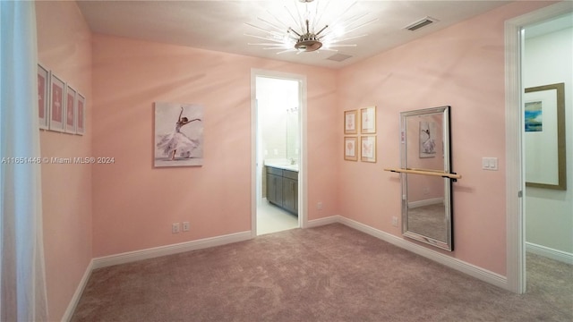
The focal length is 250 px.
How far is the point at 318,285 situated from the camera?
2514 mm

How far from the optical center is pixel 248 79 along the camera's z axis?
3732 millimetres

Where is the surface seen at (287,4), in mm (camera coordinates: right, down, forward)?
(13, -1469, 2361)

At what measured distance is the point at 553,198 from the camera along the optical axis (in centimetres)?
304

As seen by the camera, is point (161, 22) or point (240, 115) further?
point (240, 115)

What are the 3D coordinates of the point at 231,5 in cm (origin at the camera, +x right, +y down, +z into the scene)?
(-52, -146, 238)

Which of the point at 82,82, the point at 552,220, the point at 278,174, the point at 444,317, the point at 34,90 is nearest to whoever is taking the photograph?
the point at 34,90

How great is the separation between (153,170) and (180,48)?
5.30 feet

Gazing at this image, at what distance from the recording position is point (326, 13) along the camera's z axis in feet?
8.38

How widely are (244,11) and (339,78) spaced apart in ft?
7.95

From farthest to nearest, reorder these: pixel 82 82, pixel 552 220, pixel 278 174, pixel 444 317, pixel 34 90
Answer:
pixel 278 174
pixel 552 220
pixel 82 82
pixel 444 317
pixel 34 90

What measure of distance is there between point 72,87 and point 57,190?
922 mm

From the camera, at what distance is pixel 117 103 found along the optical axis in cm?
299

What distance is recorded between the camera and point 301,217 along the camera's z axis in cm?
427

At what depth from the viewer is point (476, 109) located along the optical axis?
2637 mm

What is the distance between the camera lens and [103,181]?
2.95 metres

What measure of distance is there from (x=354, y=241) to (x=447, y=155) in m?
1.67

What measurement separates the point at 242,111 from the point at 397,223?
2723mm

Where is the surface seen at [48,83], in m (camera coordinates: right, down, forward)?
(-1.55, -0.50, 1.64)

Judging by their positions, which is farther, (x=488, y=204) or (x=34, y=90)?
(x=488, y=204)

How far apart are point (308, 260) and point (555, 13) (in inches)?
130

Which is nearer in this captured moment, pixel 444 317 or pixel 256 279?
pixel 444 317

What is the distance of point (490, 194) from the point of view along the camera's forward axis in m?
2.55
